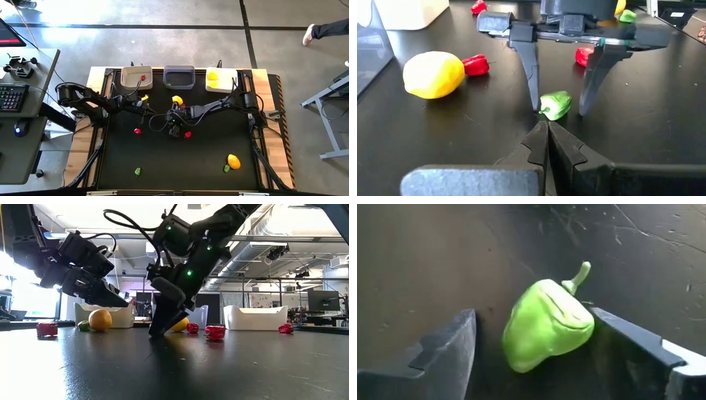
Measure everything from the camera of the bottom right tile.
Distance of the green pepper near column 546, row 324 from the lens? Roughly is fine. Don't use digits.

Nine centimetres

